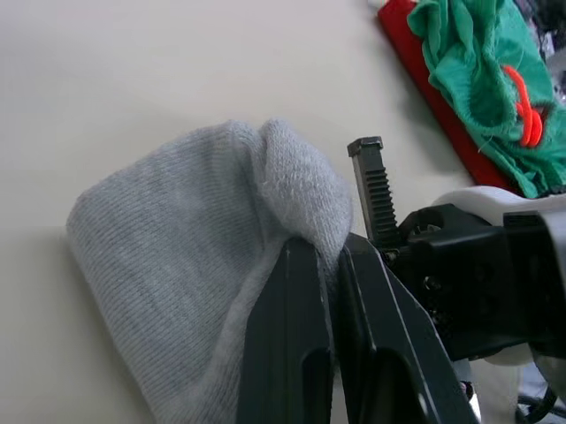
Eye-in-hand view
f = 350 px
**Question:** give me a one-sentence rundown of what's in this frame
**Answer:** A black robotic gripper is holding a grey piece of fabric over a pale surface, with a green fabric item and something red at the upper right.

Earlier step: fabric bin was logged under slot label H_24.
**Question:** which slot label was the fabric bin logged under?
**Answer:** H_24

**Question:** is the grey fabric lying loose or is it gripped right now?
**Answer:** Gripped between the jaws

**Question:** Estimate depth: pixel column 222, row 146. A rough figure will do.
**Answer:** Approx. 4 in.

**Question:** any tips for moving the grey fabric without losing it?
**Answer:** Keep the jaws closed, lift slowly

